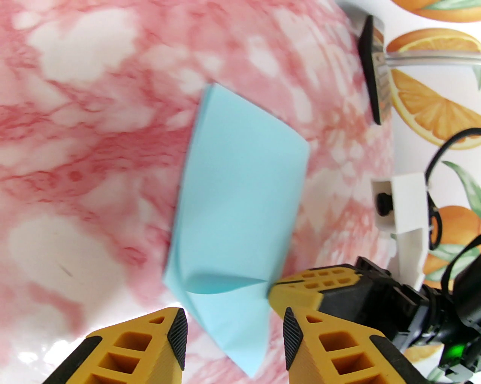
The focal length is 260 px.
(1) Determine the axial distance between the fingertips and the partly light-blue paper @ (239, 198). A rough figure will do.
Solution: Close to 68 mm.
(2) Compute the x-y correction (gripper frame, no approach) needed to point the gripper at the partly light-blue paper. A rough figure will do.
Solution: Slide 12 mm to the right and 13 mm up.
